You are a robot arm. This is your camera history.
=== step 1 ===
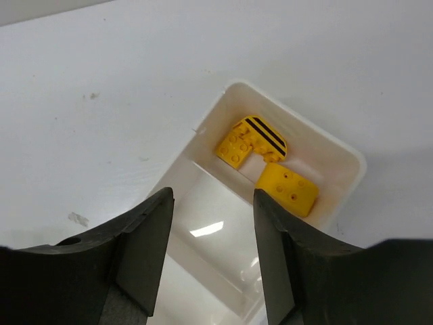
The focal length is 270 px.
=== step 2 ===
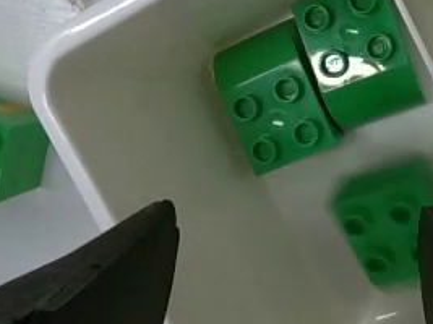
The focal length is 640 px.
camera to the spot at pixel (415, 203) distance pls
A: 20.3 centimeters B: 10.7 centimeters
A
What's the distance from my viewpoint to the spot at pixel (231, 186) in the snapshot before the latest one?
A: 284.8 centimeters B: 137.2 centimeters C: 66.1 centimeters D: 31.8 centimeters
D
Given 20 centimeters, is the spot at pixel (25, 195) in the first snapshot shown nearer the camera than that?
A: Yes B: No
B
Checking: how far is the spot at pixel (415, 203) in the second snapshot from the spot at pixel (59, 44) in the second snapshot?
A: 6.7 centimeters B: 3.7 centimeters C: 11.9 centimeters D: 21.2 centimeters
C
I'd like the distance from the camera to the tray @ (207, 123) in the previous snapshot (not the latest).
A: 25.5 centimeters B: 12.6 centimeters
A
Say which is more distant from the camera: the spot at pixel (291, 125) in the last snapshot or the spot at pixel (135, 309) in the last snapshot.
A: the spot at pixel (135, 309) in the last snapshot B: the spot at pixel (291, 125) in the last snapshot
B
